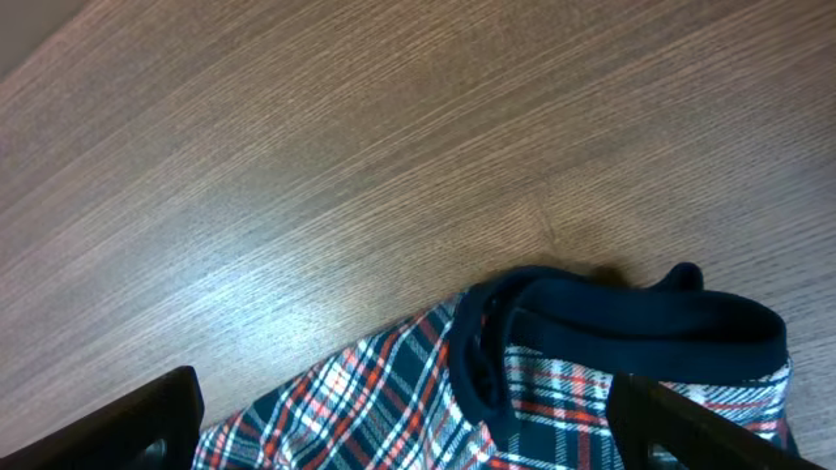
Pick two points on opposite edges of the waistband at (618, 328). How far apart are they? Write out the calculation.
Real size ≈ 12.7 cm
Opposite edges: (450, 368), (746, 298)
Size in the image = √((746 − 450)² + (368 − 298)²) = 304 px
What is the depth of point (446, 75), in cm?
25.7
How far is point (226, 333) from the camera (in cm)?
30.5
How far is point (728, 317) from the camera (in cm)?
16.7
